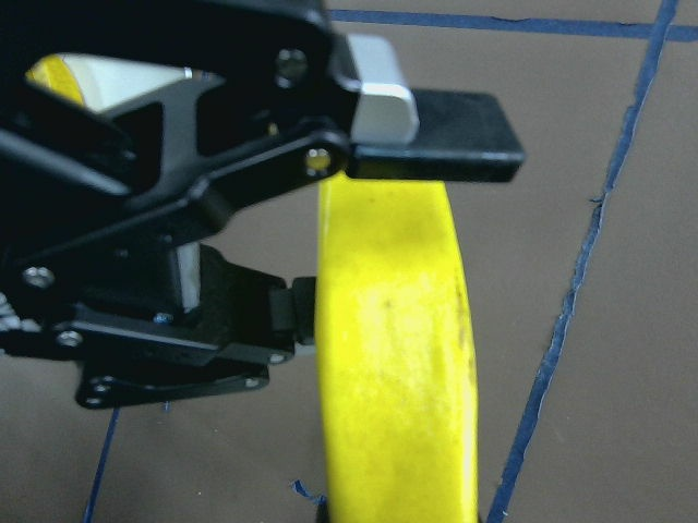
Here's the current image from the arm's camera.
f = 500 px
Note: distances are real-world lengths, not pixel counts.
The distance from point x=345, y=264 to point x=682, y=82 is 29.7 centimeters.
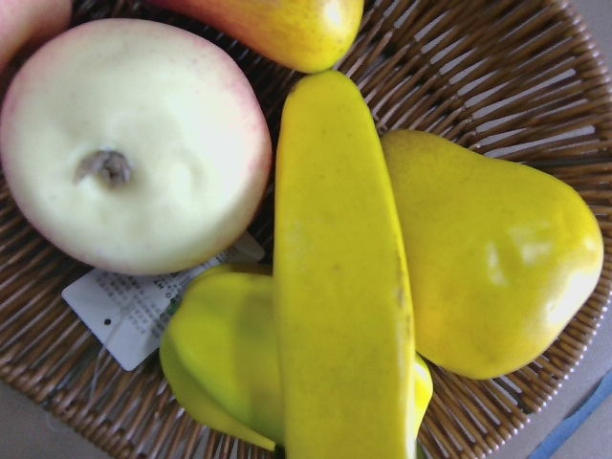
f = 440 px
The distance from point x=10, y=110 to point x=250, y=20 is 7.1 centimeters.
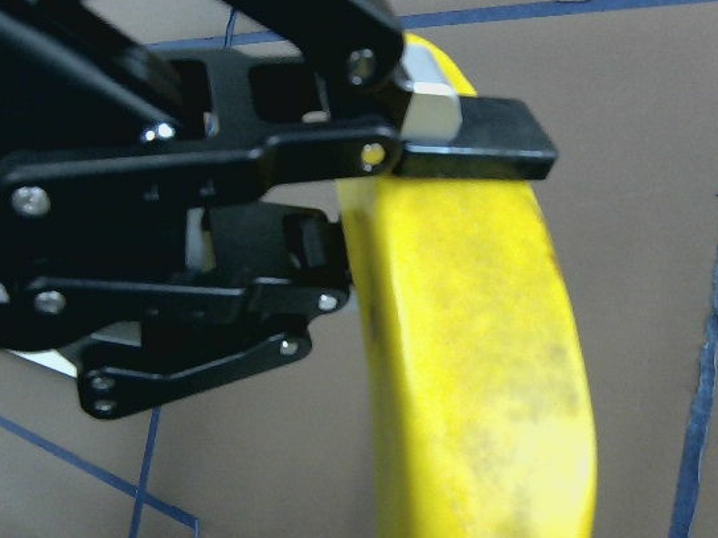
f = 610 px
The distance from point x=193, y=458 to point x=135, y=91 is 44.6 centimeters.
